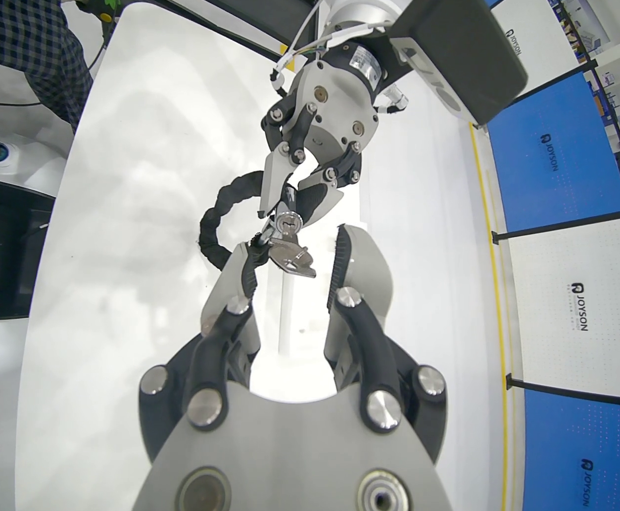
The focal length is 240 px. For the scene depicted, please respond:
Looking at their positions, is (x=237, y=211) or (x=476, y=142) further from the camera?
(x=476, y=142)

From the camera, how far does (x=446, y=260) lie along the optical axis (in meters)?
1.942

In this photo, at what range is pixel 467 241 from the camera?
7.110 feet

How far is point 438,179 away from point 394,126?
0.634 meters

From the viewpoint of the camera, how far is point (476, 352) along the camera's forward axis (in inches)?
80.63

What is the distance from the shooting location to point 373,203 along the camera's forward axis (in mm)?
1554

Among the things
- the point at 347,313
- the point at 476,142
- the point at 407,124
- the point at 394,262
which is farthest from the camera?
the point at 476,142

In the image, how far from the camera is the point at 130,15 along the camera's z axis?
0.374 metres

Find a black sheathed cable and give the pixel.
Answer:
(217,217)

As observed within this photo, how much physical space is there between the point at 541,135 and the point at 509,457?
3.237 metres

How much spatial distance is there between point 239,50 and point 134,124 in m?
0.306

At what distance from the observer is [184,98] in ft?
1.379

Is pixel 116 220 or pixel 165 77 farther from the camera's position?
pixel 165 77

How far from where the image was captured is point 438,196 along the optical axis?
199.0 centimetres

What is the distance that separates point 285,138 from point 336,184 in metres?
0.054

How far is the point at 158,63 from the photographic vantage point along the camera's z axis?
39.8cm

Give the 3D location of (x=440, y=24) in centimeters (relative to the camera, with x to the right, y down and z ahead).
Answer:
(5.7, -10.0, 9.0)

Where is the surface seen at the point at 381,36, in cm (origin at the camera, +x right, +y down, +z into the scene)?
(5.4, -16.7, 16.3)
